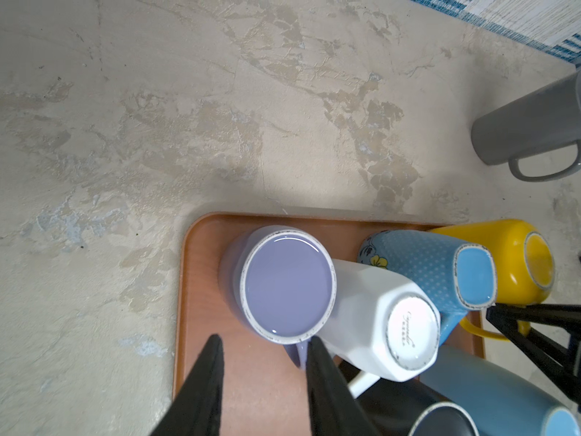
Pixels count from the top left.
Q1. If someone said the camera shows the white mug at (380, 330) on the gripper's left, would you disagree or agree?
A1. disagree

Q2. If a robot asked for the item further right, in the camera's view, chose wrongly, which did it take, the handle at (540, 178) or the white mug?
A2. the white mug

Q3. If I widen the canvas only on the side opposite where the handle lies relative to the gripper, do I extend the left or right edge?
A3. left

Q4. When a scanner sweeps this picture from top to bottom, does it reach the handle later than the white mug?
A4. no

